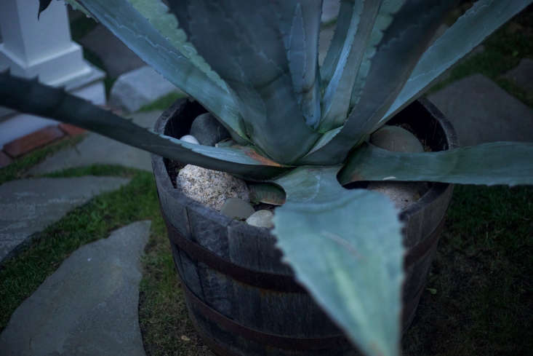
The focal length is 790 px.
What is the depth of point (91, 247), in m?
1.993
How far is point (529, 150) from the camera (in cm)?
144.7
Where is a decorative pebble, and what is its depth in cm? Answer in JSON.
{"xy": [210, 186], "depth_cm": 163.4}
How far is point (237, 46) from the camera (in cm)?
132.5
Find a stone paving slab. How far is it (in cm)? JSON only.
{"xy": [101, 151], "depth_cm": 238.2}
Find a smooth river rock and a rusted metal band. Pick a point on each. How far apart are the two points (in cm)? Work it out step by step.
Smooth river rock: pixel (396, 140), depth ≈ 169.3 cm
Rusted metal band: pixel (261, 335), depth ≈ 155.4 cm
Gap across the image ≈ 48.4 cm
Depth gap = 169.3 − 155.4 = 13.9 cm
Distance = √(gap across the image² + depth gap²) = √(48.4² + 13.9²) = 50.4 cm
